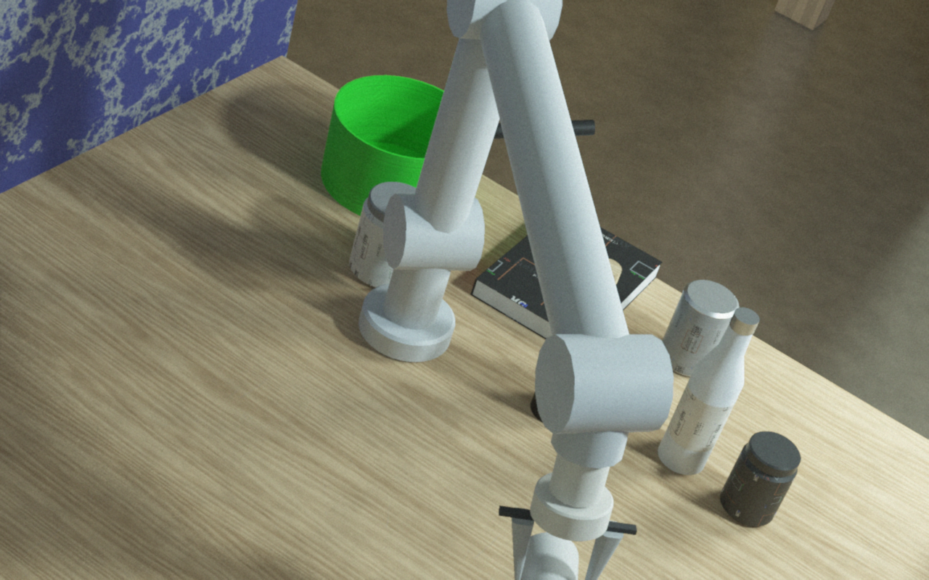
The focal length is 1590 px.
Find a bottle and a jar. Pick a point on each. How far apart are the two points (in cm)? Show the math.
Bottle: at (708, 399), depth ~ 184.6 cm
Jar: at (760, 478), depth ~ 182.7 cm
Offset across the image ~ 10.7 cm
Depth offset = 184.6 - 182.7 = 1.9 cm
Total distance = sqrt(offset across the image**2 + depth offset**2) = sqrt(10.7**2 + 1.9**2) = 10.9 cm
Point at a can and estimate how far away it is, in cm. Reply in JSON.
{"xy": [697, 323], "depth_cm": 201.2}
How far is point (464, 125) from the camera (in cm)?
176.3
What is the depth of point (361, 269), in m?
2.041
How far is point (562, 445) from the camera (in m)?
1.458
